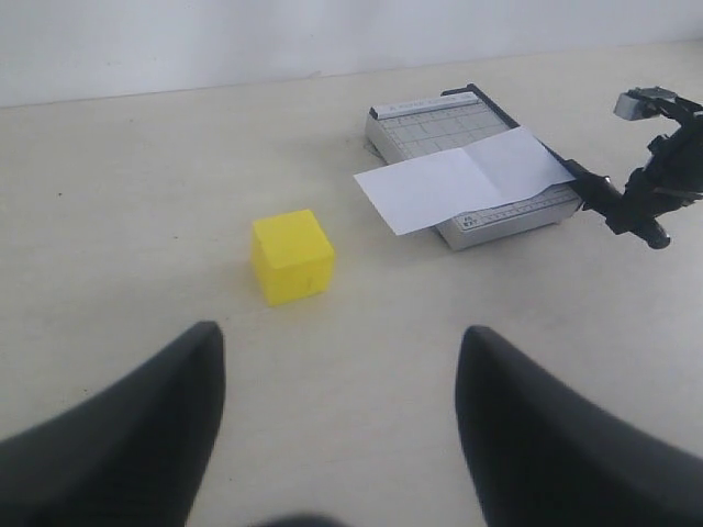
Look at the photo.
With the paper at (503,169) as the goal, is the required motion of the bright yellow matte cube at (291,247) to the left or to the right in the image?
Right.

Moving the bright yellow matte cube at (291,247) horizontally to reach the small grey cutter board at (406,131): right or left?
Right.

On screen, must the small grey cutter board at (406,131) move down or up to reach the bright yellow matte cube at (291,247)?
Down.

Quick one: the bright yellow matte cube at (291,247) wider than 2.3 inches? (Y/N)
Y.

